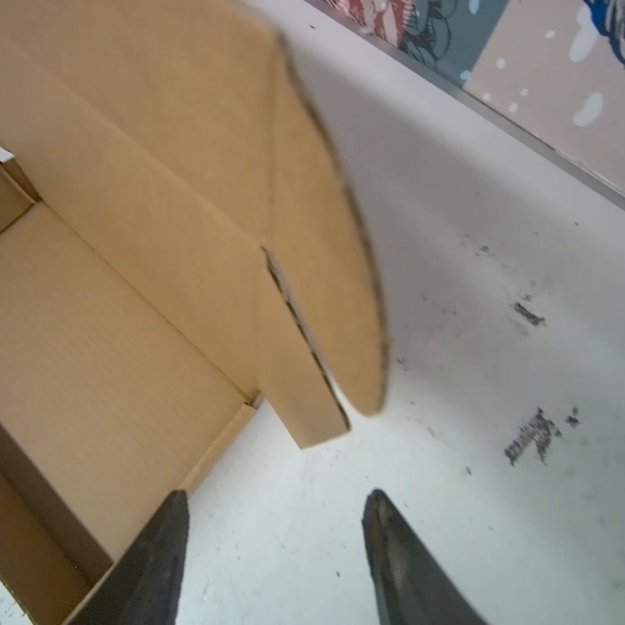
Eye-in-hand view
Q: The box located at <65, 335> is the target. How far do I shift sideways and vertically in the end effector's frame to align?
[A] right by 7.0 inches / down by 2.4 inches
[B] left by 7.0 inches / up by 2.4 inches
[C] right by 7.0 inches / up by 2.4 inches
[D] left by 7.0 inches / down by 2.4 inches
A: [D]
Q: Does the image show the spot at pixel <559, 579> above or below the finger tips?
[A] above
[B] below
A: [B]
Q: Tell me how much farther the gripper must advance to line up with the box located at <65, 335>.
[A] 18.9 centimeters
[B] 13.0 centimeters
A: [A]
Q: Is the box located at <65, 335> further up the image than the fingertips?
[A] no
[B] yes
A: [B]
